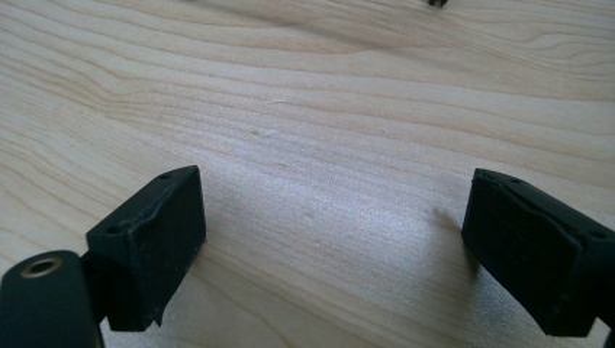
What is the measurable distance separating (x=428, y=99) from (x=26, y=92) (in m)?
0.162

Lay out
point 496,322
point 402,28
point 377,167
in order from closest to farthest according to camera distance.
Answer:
point 496,322, point 377,167, point 402,28

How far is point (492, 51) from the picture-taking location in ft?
0.447

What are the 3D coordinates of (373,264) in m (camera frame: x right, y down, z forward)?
(0.020, 0.028, 0.097)

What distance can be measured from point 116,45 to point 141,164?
0.211 feet

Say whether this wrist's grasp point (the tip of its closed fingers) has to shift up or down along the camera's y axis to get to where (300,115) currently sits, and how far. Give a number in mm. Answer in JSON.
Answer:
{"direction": "up", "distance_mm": 29}

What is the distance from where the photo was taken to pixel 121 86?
128mm

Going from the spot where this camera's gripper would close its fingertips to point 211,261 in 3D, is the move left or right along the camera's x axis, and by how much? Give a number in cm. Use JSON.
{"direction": "left", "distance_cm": 3.8}

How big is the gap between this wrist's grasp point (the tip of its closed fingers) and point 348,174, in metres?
0.009

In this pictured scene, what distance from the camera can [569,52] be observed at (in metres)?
0.136

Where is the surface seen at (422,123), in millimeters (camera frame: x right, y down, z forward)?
(44, -19, 119)

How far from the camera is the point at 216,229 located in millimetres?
102

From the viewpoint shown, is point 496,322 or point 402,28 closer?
point 496,322

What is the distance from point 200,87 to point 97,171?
49mm

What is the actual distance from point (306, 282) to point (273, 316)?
0.014m

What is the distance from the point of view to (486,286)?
0.094m

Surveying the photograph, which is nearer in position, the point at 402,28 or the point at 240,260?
the point at 240,260

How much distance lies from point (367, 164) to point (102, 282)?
0.084 meters

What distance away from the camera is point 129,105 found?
0.406 ft

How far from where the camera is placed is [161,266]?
2.63 inches

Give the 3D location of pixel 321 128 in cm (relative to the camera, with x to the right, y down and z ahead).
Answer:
(0.5, -1.7, 11.9)

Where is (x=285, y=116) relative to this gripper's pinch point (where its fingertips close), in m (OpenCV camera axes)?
(-0.017, -0.028, 0.008)

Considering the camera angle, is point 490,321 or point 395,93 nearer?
point 490,321

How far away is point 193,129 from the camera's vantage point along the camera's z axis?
11.8 cm

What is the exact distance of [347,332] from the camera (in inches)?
3.47

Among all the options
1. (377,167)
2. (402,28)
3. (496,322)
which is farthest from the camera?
(402,28)

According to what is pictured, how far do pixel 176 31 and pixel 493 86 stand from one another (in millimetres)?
139
